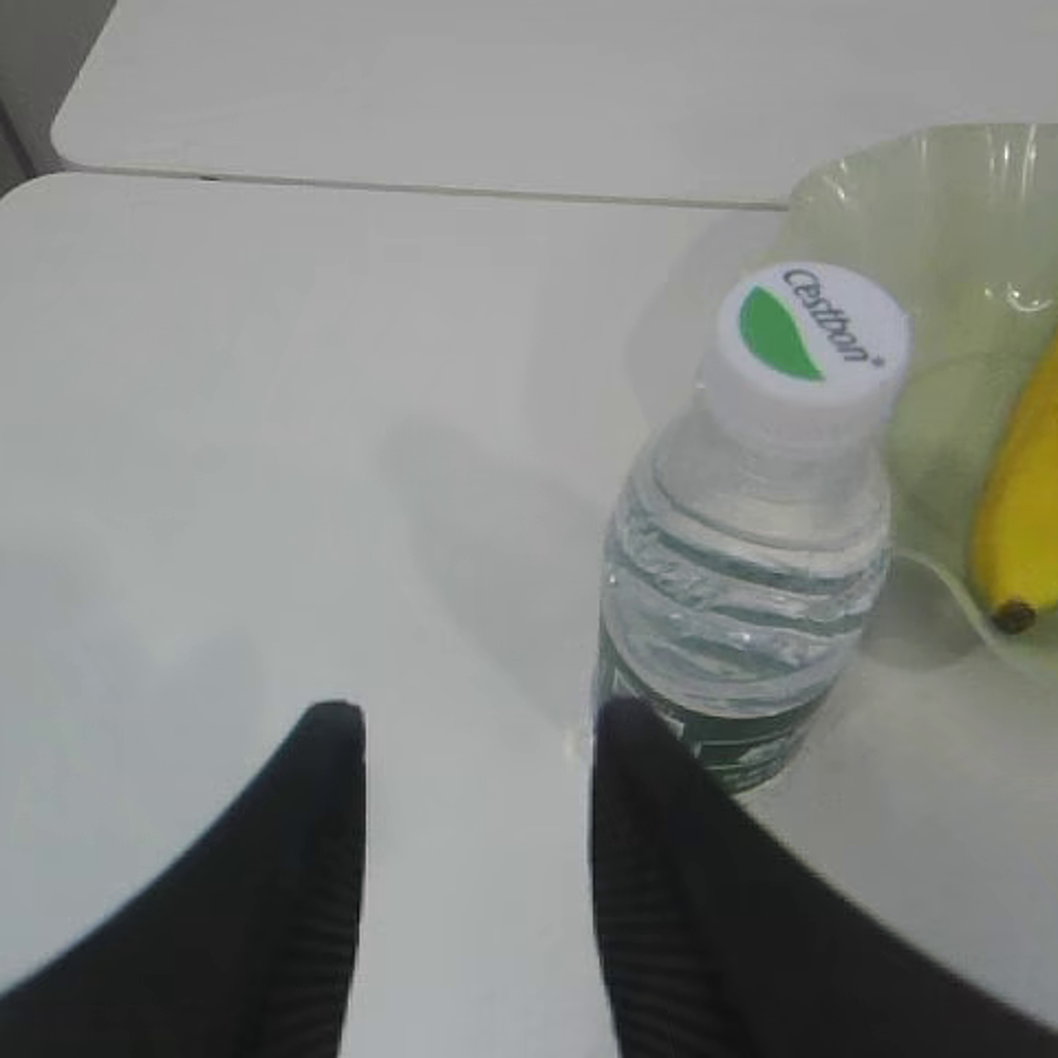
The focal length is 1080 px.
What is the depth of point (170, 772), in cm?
32.6
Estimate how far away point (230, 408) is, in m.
0.41
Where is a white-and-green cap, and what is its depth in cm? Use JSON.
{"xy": [812, 353], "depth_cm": 17.2}
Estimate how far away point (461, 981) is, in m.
0.29
